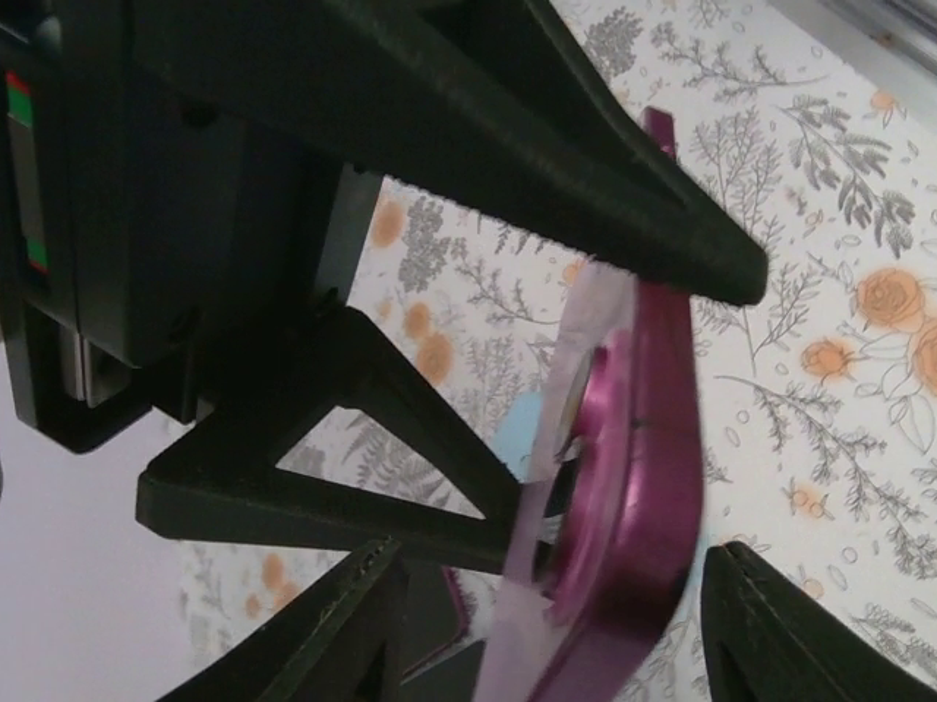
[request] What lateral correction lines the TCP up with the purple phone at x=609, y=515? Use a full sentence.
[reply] The lateral shift required before the jaws line up with the purple phone at x=609, y=515 is 0.4 cm to the right.
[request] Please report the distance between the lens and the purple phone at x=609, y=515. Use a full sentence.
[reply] The camera sees the purple phone at x=609, y=515 at a depth of 5.7 cm.
